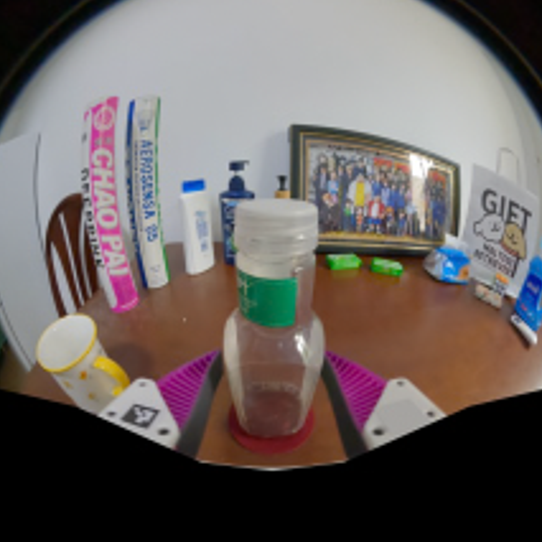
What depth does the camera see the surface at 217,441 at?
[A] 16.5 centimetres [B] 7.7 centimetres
[A]

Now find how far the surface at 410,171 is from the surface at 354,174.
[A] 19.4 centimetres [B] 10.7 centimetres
[A]

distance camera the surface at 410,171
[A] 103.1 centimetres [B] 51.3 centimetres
[B]

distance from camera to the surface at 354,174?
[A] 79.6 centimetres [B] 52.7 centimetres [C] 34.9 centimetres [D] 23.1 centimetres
[B]

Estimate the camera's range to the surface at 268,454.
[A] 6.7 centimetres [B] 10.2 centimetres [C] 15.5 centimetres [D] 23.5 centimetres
[C]

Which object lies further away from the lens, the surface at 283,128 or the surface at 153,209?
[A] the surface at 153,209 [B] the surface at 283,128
[B]

